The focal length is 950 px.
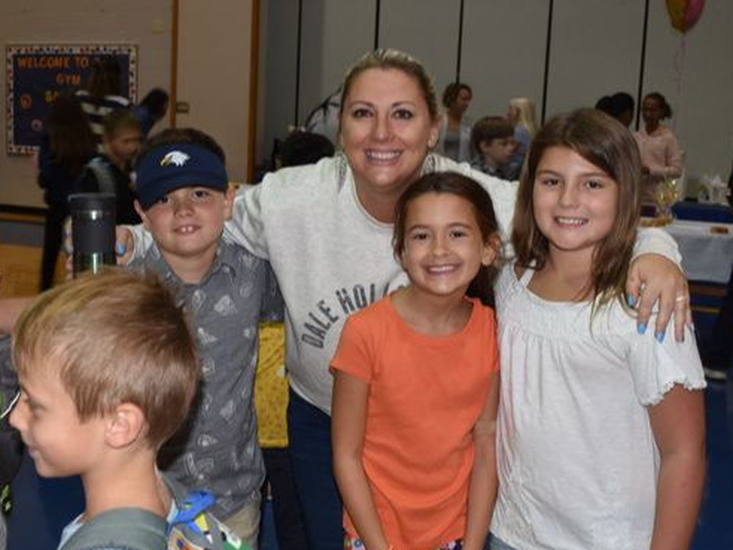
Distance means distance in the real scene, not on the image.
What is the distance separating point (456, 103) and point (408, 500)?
336 inches

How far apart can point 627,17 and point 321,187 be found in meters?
9.63

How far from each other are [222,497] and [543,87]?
9916 millimetres

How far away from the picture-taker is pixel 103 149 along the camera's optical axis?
252 inches

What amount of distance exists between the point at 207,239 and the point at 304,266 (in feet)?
0.75

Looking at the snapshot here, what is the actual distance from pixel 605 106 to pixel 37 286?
5.20 meters

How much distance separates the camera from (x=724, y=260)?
7.32 metres

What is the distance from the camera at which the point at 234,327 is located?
209 centimetres

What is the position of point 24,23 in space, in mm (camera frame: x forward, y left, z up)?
(12945, 4757, 3507)

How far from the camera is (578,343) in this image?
174cm

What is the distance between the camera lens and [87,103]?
24.3 ft

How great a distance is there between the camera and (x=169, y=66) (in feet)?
39.7

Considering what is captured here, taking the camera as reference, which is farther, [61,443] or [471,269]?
[471,269]

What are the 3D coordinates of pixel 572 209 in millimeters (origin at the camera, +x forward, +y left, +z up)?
(1763, -375, 119)

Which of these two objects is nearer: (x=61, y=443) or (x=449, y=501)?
(x=61, y=443)

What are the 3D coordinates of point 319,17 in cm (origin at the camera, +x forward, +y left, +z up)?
(1205, 60, 326)

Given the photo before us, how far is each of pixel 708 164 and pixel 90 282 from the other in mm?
10536

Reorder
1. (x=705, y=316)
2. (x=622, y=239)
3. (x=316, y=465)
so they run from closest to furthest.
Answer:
(x=622, y=239) → (x=316, y=465) → (x=705, y=316)

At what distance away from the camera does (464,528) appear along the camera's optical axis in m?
1.96

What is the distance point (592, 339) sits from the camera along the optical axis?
1735 millimetres

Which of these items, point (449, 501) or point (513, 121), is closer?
point (449, 501)

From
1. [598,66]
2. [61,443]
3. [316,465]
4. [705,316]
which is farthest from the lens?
[598,66]

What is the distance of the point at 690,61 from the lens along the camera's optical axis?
1077 centimetres
